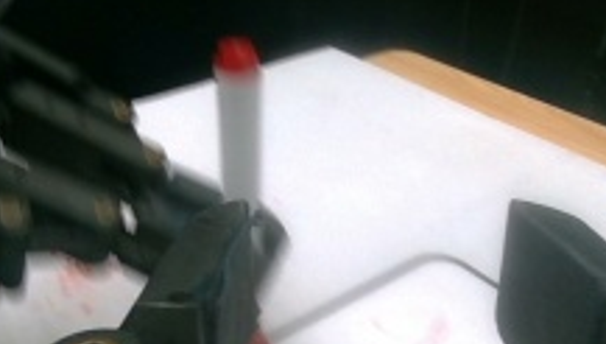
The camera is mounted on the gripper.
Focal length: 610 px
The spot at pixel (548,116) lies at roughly five hundred twenty-eight millimetres from the camera.
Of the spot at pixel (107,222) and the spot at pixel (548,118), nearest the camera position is the spot at pixel (107,222).
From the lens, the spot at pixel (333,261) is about three hundred twenty-nine millimetres away.
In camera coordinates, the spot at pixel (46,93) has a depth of one hundred ninety-six millimetres.
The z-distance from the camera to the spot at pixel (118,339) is sixty-eight millimetres.
